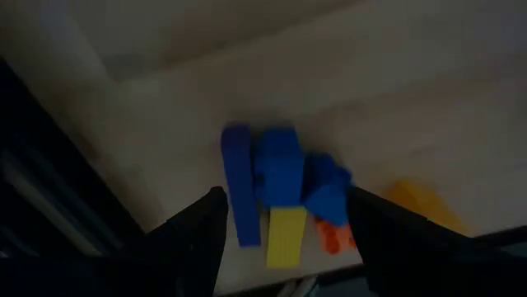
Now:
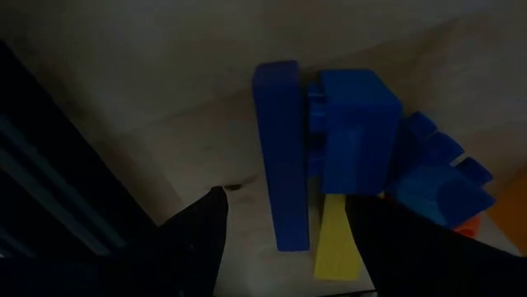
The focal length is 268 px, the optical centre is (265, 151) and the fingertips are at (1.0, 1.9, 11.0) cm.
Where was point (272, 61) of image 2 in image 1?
[233, 126]
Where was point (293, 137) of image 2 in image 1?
[243, 175]
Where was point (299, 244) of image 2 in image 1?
[254, 241]
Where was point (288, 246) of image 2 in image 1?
[246, 242]
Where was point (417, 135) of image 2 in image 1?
[319, 170]
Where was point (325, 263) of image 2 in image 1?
[274, 255]
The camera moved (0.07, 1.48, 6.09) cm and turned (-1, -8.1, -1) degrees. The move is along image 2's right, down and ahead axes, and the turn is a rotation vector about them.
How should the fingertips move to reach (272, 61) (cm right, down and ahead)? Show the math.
In image 1: (233, 126)
Lens distortion: small
With the camera's turn undone = (233, 126) rotated by (1, 8.1, 1) degrees = (271, 121)
Parallax in y = 121 - 61 = 60 px
Pixels from centre = 121 - 151 = -30 px
Depth = (focal length * move down - pixels from centre * move ahead) / parallax = (268 * 1.48 - (-30) * 6.09) / 60 = (396.64 - (-182.7)) / 60 = 579.34 / 60 = 9.7 cm
Right of the camera = (x - centre x) * depth / focal length = (272 - 265) * 9.7 / 268 = 0.3 cm
Down from the camera = (y - centre y) * depth / focal length = (61 - 151) * 9.7 / 268 = -3.3 cm
From the fingertips = (right, down, depth) - fingertips = (0.3, -3.3, 9.7) - (1.0, 1.9, 11.0) = (-0.7, -5.2, -1.3) cm
Between the fingers? no
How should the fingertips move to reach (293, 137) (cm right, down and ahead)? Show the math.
In image 1: (243, 175)
Lens distortion: small
With the camera's turn undone = (243, 175) rotated by (1, 8.1, 1) degrees = (281, 170)
Parallax in y = 170 - 137 = 33 px
Pixels from centre = 170 - 151 = 19 px
Depth = (focal length * move down - pixels from centre * move ahead) / parallax = (268 * 1.48 - 19 * 6.09) / 33 = (396.64 - 115.71) / 33 = 280.93 / 33 = 8.5 cm
Right of the camera = (x - centre x) * depth / focal length = (293 - 265) * 8.5 / 268 = 0.9 cm
Down from the camera = (y - centre y) * depth / focal length = (137 - 151) * 8.5 / 268 = -0.4 cm
From the fingertips = (right, down, depth) - fingertips = (0.9, -0.4, 8.5) - (1.0, 1.9, 11.0) = (-0.1, -2.3, -2.5) cm
Between the fingers? no
